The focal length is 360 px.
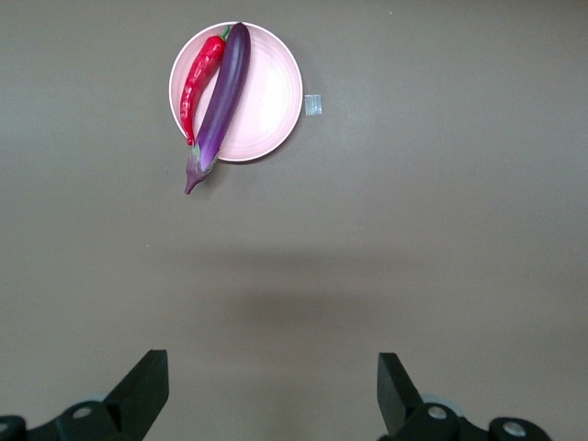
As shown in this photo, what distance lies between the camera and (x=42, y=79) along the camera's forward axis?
1.821ft

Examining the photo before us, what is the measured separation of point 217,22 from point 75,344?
23.02 inches

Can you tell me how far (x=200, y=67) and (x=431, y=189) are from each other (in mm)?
392

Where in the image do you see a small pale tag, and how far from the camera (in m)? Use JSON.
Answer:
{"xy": [313, 106], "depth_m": 0.546}

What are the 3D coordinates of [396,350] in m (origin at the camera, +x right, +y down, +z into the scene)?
(0.167, 0.211, 0.594)

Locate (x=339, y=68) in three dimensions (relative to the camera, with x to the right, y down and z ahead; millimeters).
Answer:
(64, -236, 536)

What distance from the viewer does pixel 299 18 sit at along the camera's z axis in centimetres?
52.9

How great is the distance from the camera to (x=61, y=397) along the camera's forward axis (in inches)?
24.87

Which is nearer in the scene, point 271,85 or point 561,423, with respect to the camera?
point 271,85

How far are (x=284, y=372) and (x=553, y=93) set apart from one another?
61.1 cm

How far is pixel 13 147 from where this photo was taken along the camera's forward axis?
572mm

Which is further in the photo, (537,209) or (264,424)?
(264,424)

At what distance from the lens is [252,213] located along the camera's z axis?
57.2cm

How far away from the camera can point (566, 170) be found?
543mm

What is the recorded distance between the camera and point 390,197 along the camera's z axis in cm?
56.0

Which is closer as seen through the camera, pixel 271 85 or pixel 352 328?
pixel 271 85

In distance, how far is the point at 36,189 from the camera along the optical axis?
58.0cm

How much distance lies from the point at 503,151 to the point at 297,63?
1.127 ft
